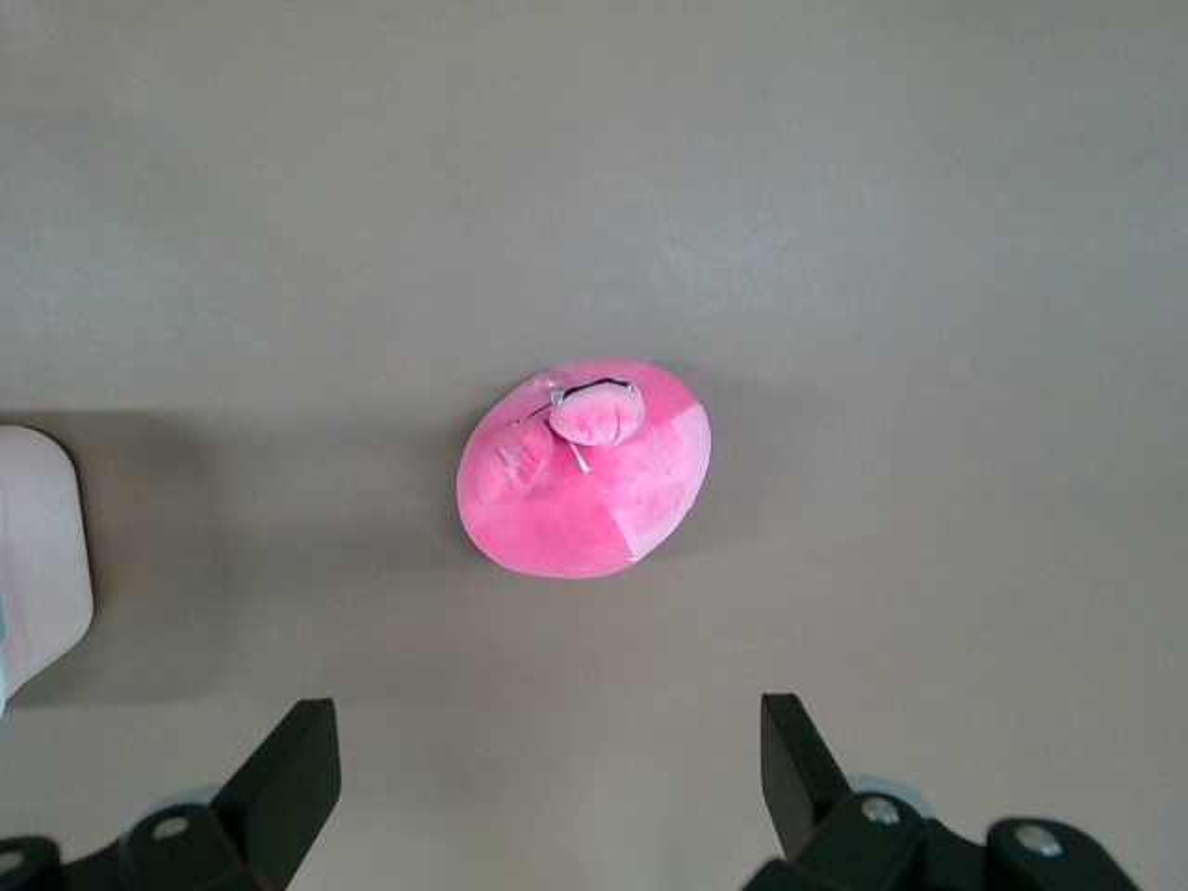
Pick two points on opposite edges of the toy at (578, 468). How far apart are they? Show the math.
Real size: about 16.3 cm
Endpoints: (461, 468), (706, 468)
Size in pixels = 706 - 461 = 245 px
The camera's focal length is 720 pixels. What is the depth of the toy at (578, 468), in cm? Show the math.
Depth = focal length * real size / size in pixels = 720 * 16.3 / 245 = 47.9 cm
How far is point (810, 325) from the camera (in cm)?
57.6
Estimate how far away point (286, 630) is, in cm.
61.5
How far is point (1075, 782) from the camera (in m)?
0.647
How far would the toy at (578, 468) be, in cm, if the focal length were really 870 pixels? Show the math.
Depth = focal length * real size / size in pixels = 870 * 16.3 / 245 = 57.9 cm
